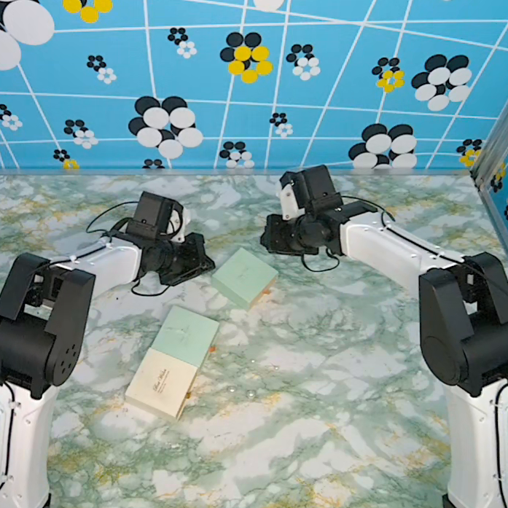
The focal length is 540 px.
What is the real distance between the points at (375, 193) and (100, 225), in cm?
60.7
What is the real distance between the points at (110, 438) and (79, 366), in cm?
14.0
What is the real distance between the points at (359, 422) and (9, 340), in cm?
59.2
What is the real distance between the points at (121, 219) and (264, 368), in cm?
36.1
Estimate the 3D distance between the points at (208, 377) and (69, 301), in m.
0.425
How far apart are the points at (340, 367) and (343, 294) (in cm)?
15.5
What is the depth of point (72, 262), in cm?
62.8
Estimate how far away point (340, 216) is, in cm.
75.8
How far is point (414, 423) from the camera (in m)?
0.872
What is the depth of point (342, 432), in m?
0.862
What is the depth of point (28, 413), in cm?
58.9
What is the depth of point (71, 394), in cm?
90.7
